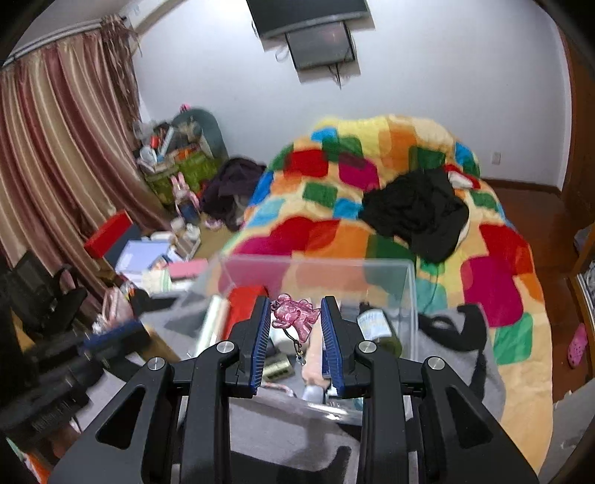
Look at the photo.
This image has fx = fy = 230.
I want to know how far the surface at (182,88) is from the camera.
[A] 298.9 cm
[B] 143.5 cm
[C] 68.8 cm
B
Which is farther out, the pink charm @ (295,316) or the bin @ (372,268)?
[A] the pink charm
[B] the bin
B
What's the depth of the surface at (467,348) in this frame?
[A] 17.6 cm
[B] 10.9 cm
A
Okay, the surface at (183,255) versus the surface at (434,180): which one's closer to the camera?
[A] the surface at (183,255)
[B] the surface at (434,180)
B
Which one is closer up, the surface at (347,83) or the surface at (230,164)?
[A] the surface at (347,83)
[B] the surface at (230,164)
B
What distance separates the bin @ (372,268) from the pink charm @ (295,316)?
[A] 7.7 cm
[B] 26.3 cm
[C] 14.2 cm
C
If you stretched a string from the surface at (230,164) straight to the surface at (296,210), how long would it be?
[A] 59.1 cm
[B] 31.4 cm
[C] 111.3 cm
A
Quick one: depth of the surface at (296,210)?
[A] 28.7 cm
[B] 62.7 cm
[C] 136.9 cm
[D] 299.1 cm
B
